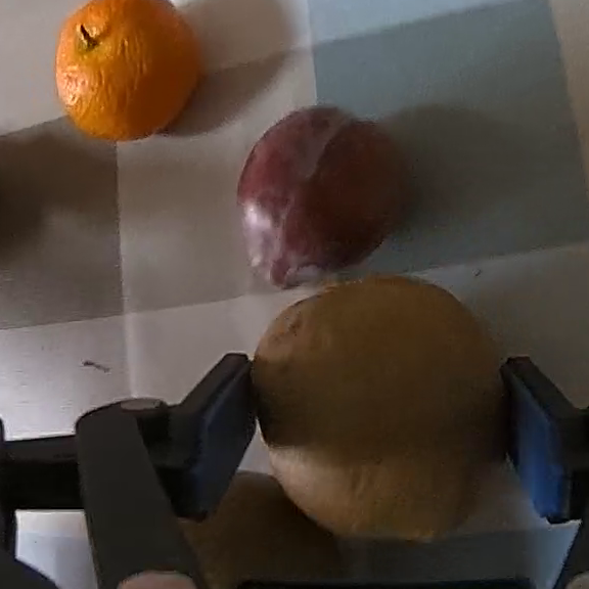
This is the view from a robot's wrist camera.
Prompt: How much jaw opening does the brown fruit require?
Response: My estimate is 4 centimetres.

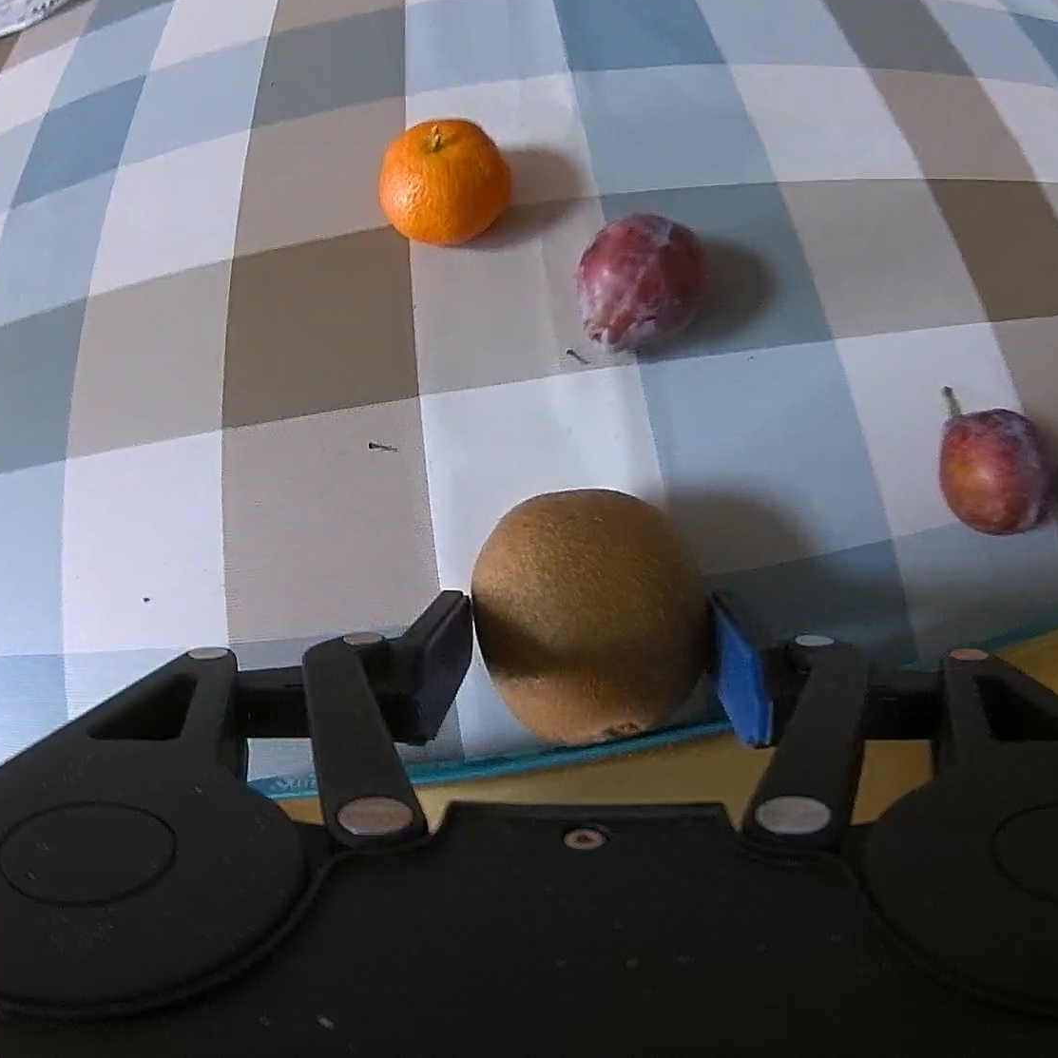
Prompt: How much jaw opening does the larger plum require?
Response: My estimate is 4 centimetres.

